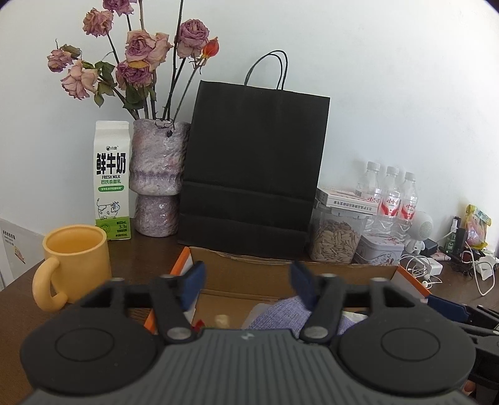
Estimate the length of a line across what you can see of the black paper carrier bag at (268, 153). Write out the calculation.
Actual size ≈ 24.8 cm
Endpoints: (188, 140), (320, 162)
Apparent size = √((320 − 188)² + (162 − 140)²) = 134 px
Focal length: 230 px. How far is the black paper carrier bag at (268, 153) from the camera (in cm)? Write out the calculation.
Distance from the camera = focal length × actual size ÷ apparent size = 230 × 24.8 ÷ 134 = 42.6 cm
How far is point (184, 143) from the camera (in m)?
0.435
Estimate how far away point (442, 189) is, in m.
0.530
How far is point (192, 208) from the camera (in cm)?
44.4
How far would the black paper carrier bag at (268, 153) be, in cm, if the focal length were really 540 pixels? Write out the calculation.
Distance from the camera = focal length × actual size ÷ apparent size = 540 × 24.8 ÷ 134 = 99.9 cm
